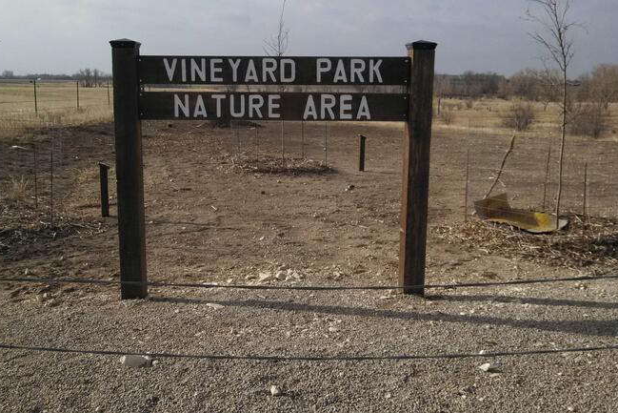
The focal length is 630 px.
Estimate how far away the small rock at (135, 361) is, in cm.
426.0
